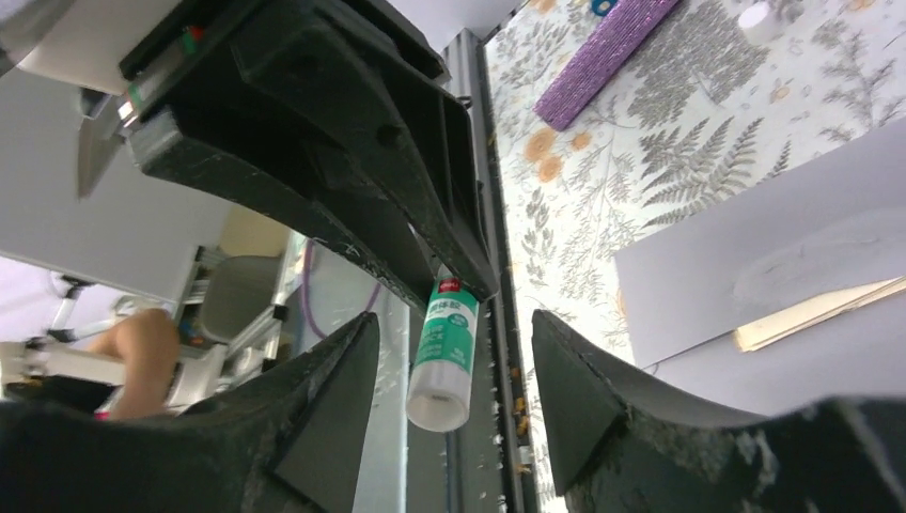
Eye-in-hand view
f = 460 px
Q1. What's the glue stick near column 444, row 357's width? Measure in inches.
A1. About 0.7 inches, judging by the image.

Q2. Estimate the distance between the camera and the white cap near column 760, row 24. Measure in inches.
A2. That's 13.1 inches.

